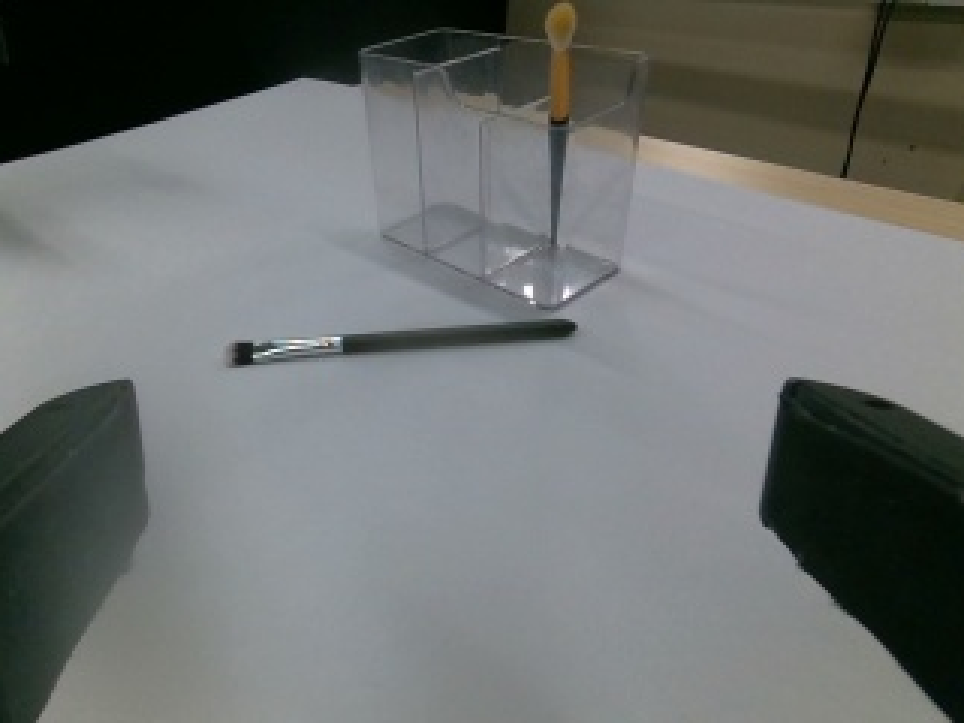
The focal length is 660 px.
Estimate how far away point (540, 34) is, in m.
1.633
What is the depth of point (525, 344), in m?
0.282
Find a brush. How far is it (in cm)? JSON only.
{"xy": [251, 353], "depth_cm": 28.9}
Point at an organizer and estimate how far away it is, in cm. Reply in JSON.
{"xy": [477, 209], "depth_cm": 30.3}
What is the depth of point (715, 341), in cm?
27.3
